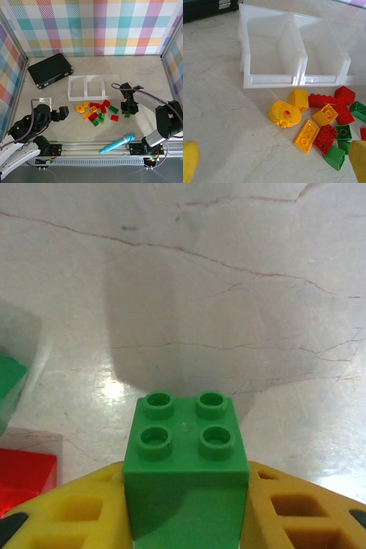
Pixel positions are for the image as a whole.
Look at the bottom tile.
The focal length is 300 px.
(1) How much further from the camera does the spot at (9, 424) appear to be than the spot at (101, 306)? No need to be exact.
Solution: 2cm.
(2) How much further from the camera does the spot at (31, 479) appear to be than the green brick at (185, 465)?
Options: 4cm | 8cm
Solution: 4cm
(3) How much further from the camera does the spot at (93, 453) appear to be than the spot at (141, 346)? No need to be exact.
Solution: 2cm.
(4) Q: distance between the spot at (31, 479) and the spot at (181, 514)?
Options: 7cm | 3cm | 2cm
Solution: 7cm
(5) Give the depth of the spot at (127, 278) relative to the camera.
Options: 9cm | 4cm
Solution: 9cm
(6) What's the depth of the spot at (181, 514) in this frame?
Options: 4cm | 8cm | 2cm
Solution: 8cm
